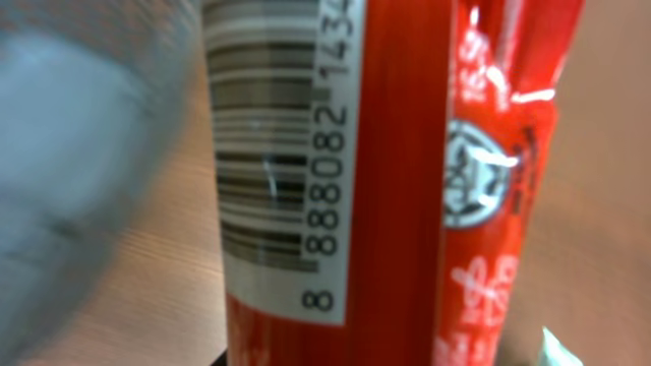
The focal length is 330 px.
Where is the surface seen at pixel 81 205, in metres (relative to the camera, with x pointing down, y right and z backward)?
(0.027, -0.304, -0.405)

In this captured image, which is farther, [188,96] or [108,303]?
[188,96]

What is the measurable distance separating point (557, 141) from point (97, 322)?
0.744m

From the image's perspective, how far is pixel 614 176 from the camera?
0.593 metres

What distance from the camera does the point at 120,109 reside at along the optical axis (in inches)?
17.44

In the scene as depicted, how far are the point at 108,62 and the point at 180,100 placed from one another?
0.323ft

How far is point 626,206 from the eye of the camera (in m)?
0.617

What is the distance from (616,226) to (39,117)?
0.949m

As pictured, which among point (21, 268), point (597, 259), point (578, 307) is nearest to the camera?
point (21, 268)

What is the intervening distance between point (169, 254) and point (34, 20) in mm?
326

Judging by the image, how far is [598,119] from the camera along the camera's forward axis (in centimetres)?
51.9

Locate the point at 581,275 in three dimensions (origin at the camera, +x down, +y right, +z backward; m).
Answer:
(0.164, 0.458, -0.589)

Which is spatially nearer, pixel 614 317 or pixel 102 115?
pixel 102 115

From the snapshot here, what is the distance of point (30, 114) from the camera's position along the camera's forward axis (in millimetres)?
400

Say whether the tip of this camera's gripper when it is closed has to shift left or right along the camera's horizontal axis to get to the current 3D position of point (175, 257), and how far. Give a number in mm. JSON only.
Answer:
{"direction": "left", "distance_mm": 206}

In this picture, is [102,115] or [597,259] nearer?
[102,115]

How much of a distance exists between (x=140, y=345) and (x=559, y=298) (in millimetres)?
650

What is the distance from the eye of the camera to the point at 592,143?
56.0 cm

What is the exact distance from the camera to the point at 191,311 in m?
0.437

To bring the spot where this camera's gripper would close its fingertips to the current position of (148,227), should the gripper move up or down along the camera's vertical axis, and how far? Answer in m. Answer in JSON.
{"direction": "down", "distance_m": 0.025}

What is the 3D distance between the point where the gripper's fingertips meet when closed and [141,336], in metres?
0.422

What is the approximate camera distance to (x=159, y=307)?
42.6 centimetres

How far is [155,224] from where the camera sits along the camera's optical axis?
45.2 centimetres

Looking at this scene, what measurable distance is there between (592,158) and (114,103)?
0.774 m

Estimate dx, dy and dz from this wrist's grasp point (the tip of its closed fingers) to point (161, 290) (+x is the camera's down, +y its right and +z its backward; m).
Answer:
(0.106, -0.218, -0.337)

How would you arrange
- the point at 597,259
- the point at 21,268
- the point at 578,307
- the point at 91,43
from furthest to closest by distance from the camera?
the point at 597,259 > the point at 578,307 > the point at 91,43 > the point at 21,268

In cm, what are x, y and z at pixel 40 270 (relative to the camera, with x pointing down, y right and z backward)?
(10.4, -34.4, -39.2)
